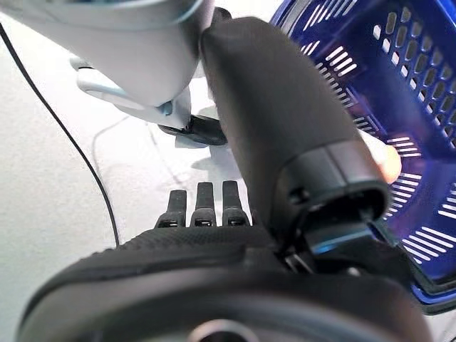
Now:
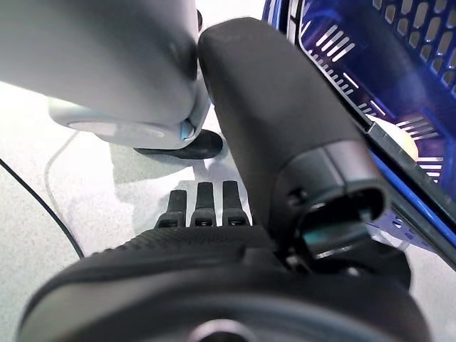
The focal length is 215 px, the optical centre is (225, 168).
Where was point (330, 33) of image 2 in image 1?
[337, 52]
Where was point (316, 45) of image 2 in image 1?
[325, 60]
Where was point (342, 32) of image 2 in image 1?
[346, 53]
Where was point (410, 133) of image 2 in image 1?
[398, 150]
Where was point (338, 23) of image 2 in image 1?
[344, 45]
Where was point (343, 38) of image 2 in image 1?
[347, 58]
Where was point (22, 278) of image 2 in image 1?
[66, 213]
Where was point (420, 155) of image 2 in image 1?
[402, 171]
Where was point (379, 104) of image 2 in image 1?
[374, 120]
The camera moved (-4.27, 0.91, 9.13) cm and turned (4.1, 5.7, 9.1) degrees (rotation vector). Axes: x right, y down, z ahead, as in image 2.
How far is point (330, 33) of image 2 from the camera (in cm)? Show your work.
In image 1: (337, 52)
Lens distortion: small
Corrected for the turn = (337, 52) rotated by (-4.1, -5.7, -9.1) degrees = (291, 62)
Parallax in x = 291 − 330 = -39 px
Pixels from centre = 291 − 225 = 66 px
Depth = (focal length × move right − pixels from centre × move ahead) / parallax = (215 × (-4.27) − 66 × 9.13) / (-39) = (-918.05 − 602.58) / (-39) = -1520.63 / (-39) = 39.0 cm
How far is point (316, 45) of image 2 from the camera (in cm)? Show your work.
In image 1: (325, 60)
Lens distortion: small
Corrected for the turn = (325, 60) rotated by (-4.1, -5.7, -9.1) degrees = (282, 70)
Parallax in x = 282 − 316 = -34 px
Pixels from centre = 282 − 225 = 57 px
Depth = (focal length × move right − pixels from centre × move ahead) / parallax = (215 × (-4.27) − 57 × 9.13) / (-34) = (-918.05 − 520.41) / (-34) = -1438.46 / (-34) = 42.3 cm
